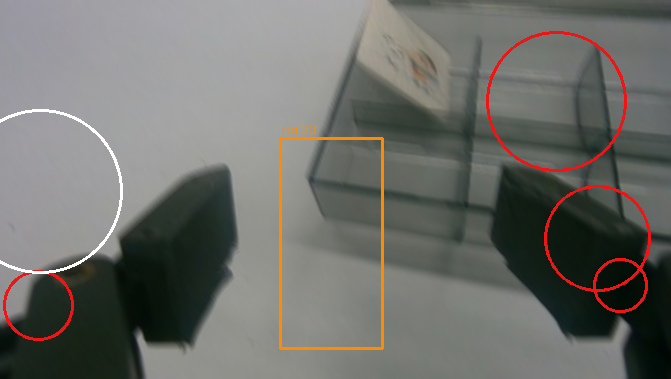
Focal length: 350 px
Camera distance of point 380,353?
5.6 in
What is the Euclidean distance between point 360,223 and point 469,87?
3.9 in
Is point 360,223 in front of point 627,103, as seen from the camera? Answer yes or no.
Yes
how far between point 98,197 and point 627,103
11.7 in
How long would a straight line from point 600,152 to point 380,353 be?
5.3 in
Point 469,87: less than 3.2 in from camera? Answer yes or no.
No
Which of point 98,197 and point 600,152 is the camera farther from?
Point 98,197
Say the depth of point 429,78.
7.2 in
